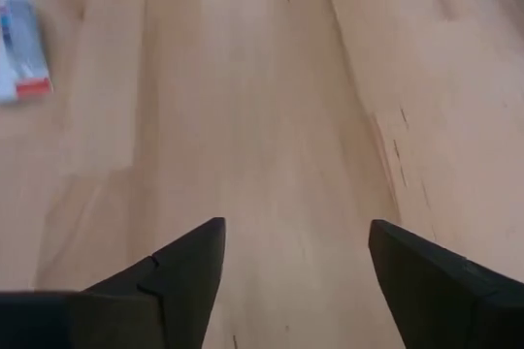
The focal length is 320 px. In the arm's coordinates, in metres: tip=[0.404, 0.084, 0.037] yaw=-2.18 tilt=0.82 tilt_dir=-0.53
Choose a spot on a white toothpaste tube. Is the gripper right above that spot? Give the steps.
White toothpaste tube: pixel (20, 53)
Going straight down, the gripper lands at: (303, 258)
Gap right in the image ≈ -0.183 m
Gap up in the image ≈ 0.132 m
Image right, in the arm's axes = (cos(yaw), sin(yaw)) = (cos(-2.18), sin(-2.18)) = (-0.572, -0.820)
Image up, in the arm's axes = (-sin(yaw), cos(yaw)) = (0.820, -0.572)
Move = gap right · image right + gap up · image up = -0.183 · (-0.572, -0.820) + 0.132 · (0.820, -0.572) = (0.213, 0.075) m
New position = tip + move = (0.404, 0.084) + (0.213, 0.075) = (0.617, 0.159) m
Length of the move = √(0.213² + 0.075²) = 0.226 m
Lined up (within 0.02 m)? 0.226 ≥ 0.02, so no
